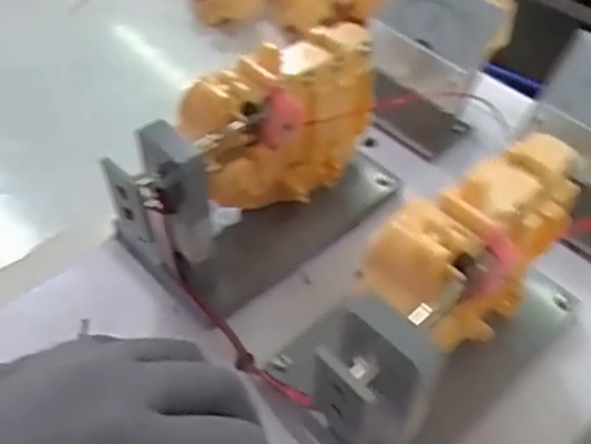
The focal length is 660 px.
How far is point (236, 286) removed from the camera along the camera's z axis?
0.280 metres

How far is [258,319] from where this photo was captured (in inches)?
10.81

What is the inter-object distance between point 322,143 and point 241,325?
8.5cm

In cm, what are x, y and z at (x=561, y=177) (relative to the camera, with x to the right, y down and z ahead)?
(9.5, -1.6, 23.4)

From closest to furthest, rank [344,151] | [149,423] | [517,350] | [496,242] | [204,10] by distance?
[149,423] < [496,242] < [517,350] < [344,151] < [204,10]

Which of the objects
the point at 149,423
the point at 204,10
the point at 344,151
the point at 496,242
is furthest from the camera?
the point at 204,10

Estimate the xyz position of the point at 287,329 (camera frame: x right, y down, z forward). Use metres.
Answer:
(-0.003, 0.043, 0.264)

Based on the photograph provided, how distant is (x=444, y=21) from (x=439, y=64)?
0.86 inches

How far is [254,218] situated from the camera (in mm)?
298

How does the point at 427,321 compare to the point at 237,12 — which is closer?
the point at 427,321

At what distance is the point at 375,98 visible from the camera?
0.294 meters

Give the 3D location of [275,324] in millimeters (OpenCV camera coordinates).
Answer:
(-8, 42, 271)

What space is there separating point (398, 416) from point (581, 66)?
18.4 cm

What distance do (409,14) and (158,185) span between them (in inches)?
6.67

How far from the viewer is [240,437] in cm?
19.1

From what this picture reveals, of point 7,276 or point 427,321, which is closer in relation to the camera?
point 427,321

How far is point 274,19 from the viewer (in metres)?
0.543

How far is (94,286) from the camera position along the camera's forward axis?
27.6 cm

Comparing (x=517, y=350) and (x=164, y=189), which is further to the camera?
(x=517, y=350)

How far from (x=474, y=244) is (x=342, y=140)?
11.2cm

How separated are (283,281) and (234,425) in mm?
103

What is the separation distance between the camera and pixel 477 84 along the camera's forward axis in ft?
1.057

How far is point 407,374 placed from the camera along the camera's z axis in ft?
0.579
